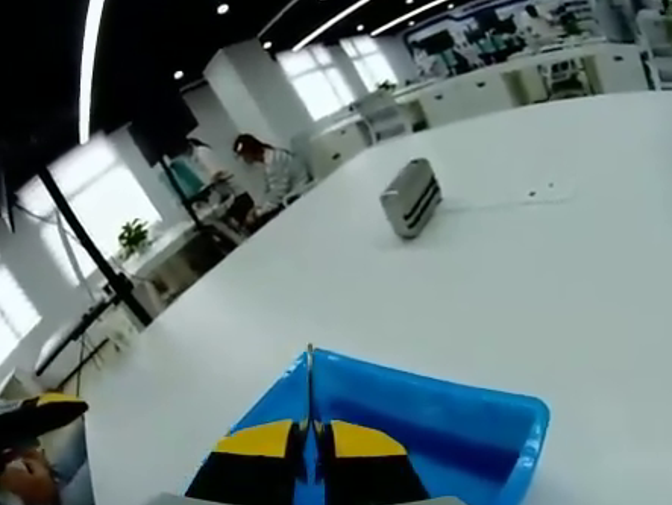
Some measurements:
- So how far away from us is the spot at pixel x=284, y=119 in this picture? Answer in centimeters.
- 387.4 centimeters
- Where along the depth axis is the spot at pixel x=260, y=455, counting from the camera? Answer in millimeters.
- 71 millimeters
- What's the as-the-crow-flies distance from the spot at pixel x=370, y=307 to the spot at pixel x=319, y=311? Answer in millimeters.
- 67 millimeters
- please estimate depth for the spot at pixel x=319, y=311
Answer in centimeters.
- 36.0 centimeters
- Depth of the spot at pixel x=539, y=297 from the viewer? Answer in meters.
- 0.219 meters
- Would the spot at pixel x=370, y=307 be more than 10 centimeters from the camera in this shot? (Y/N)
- Y
